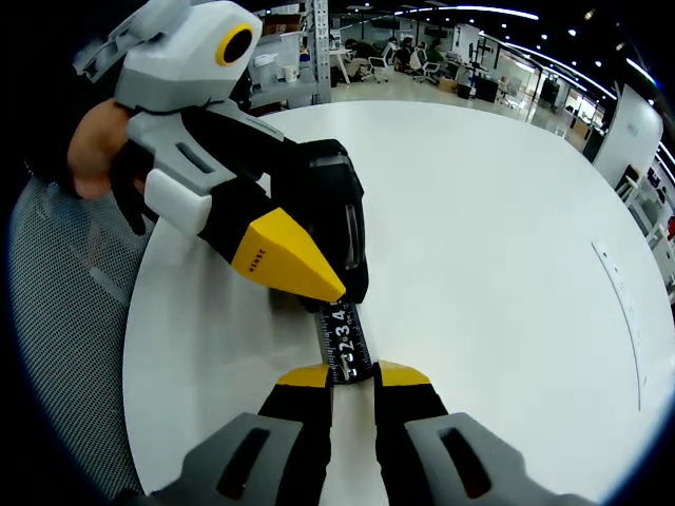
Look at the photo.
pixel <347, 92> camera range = 107.7 inches
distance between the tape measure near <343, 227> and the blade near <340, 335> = 2.3 inches
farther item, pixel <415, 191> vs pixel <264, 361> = pixel <415, 191>
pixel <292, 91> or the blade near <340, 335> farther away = pixel <292, 91>
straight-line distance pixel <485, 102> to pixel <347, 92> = 105.8 inches
